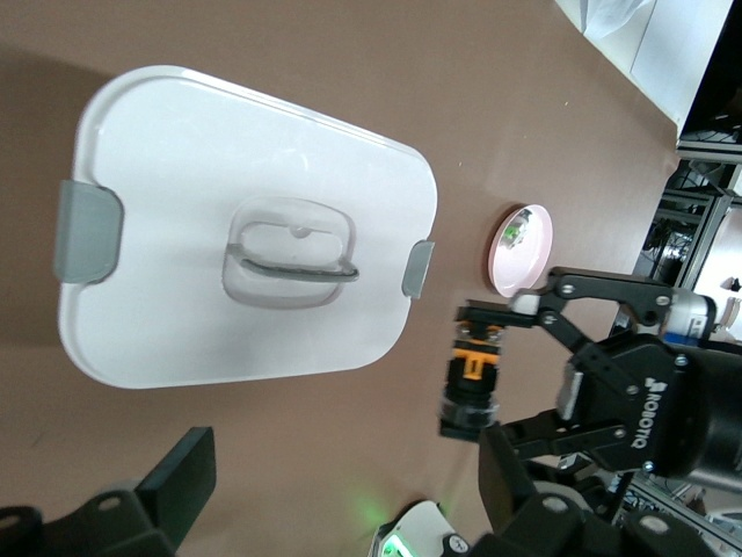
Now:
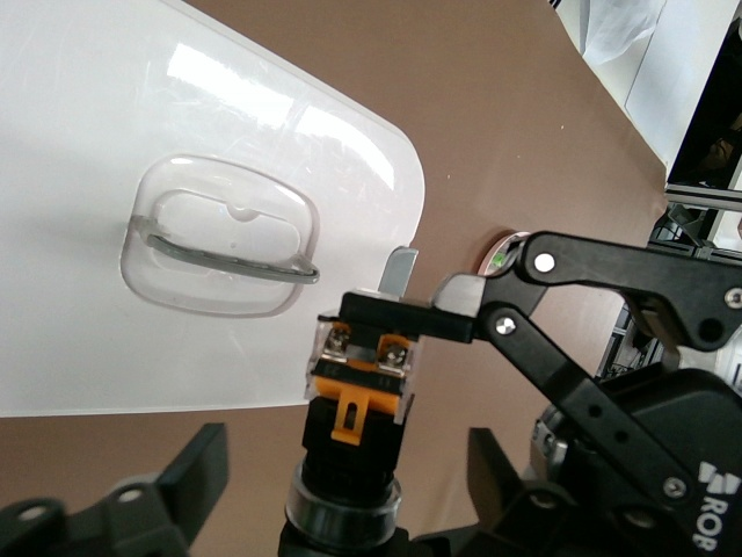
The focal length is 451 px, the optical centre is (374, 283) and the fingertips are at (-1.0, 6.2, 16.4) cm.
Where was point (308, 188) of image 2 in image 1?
[346, 207]
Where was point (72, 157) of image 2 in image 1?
[188, 210]
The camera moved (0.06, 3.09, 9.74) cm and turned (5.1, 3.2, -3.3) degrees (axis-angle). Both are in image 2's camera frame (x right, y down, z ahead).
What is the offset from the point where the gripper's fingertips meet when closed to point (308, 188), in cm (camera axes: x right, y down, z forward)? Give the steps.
In image 1: (346, 207)
Lens distortion: small
Without the rotation = (346, 207) rotated by (-5.1, -3.2, 3.3) degrees = (324, 245)
Shift in y = 245 - 188 = 57 px
Pixels from centre = 245 - 283 = -38 px
Depth = (focal length * move down - pixels from centre * move ahead) / shift = (451 * 3.09 - (-38) * 9.74) / 57 = (1393.59 - (-370.12)) / 57 = 1763.71 / 57 = 30.9 cm
Right of the camera = (x - centre x) * depth / focal length = (308 - 374) * 30.9 / 451 = -4.5 cm
Down from the camera = (y - centre y) * depth / focal length = (188 - 283) * 30.9 / 451 = -6.5 cm
From the fingertips = (right, down, depth) - fingertips = (-4.5, -6.5, 30.9) - (-1.0, 6.2, 16.4) = (-3.5, -12.7, 14.5) cm
Is that point where the fingertips would close? no
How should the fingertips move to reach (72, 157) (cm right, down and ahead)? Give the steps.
In image 1: (188, 210)
Lens distortion: small
Without the rotation = (188, 210) rotated by (-5.1, -3.2, 3.3) degrees = (164, 238)
Shift in x = 164 - 72 = 92 px
Pixels from centre = 164 - 374 = -210 px
Depth = (focal length * move right - pixels from centre * move ahead) / shift = (451 * 0.06 - (-210) * 9.74) / 92 = (27.06 - (-2045.4)) / 92 = 2072.46 / 92 = 22.5 cm
Right of the camera: about -15.2 cm
Down from the camera: about -6.4 cm
From the fingertips = (right, down, depth) - fingertips = (-15.2, -6.4, 22.5) - (-1.0, 6.2, 16.4) = (-14.2, -12.6, 6.1) cm
Is that point where the fingertips would close? no
